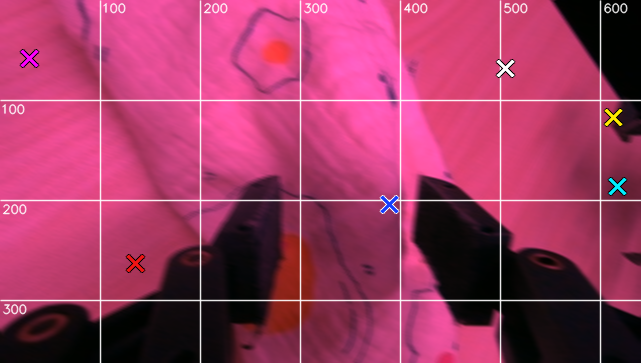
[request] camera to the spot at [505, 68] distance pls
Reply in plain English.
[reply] 23.9 centimetres.
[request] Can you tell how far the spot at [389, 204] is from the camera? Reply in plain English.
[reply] The camera is 8.2 centimetres from the spot at [389, 204].
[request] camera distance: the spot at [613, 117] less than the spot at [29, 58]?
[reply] Nope.
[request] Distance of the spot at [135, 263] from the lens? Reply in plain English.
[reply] I'd estimate 11.3 centimetres.
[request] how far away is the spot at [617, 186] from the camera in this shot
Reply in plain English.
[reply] Its depth is about 26.6 centimetres.
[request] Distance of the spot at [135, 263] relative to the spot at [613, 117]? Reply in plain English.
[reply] Roughly 38.4 centimetres in a straight line.
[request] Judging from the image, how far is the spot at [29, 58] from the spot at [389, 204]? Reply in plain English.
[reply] roughly 13.3 centimetres
